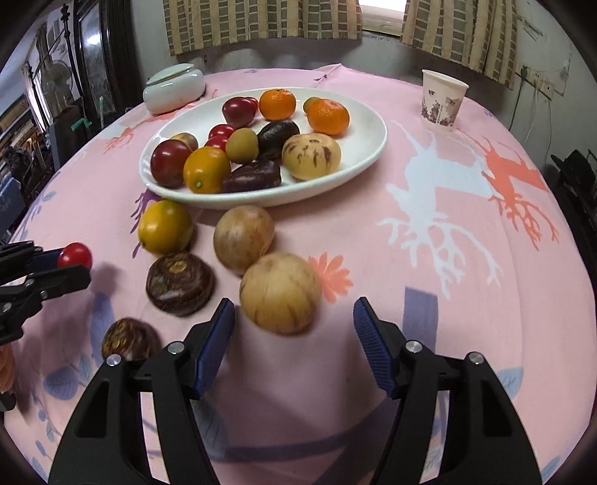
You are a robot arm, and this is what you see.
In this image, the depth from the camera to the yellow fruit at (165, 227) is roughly 13 cm.
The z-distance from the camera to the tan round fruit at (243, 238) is 12 cm.
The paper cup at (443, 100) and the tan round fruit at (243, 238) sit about 31 cm from each other.
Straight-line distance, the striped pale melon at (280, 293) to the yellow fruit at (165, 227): 9 cm.
